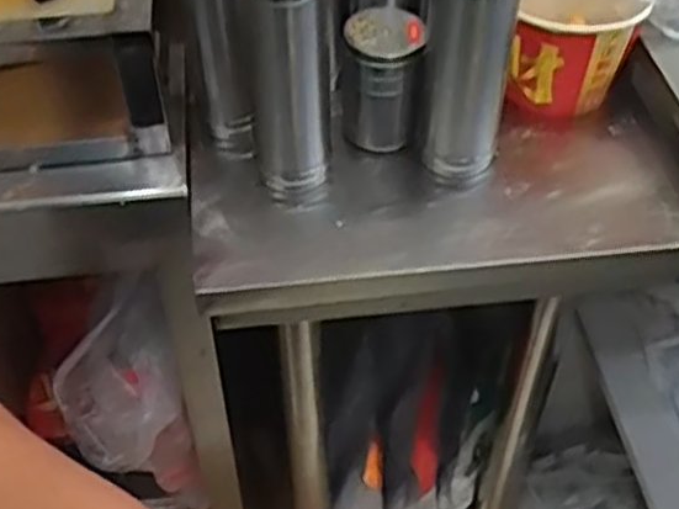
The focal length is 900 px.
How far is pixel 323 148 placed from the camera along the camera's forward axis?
2.337ft

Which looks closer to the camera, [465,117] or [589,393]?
[465,117]

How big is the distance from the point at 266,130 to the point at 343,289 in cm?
14.2

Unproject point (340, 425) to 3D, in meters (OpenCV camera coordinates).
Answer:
(0.001, 0.205, 1.081)

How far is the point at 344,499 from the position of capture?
108.1 centimetres

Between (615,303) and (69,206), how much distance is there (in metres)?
0.57

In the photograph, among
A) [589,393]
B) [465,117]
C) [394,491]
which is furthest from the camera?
[589,393]

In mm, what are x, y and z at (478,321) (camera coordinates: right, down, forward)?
(173, 83, 1135)

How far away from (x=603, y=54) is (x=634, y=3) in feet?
0.14

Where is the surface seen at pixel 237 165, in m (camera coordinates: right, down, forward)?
(-0.088, -0.077, 0.777)

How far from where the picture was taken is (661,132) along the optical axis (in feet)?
2.71

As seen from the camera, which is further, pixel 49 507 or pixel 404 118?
pixel 404 118

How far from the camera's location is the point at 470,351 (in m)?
1.14

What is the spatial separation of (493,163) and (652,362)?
33.2 cm

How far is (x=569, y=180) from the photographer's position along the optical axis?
2.438 feet

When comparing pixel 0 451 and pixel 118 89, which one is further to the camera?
pixel 118 89

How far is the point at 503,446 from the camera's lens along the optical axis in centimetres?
102.4

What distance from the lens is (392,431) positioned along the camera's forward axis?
1094mm

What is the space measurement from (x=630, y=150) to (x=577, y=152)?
43 mm

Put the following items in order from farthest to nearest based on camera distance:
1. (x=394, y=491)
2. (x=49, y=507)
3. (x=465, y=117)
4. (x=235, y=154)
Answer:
1. (x=394, y=491)
2. (x=235, y=154)
3. (x=465, y=117)
4. (x=49, y=507)

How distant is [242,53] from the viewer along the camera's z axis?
685 mm

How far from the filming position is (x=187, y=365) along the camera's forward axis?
2.991 ft

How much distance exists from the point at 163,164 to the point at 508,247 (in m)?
0.29
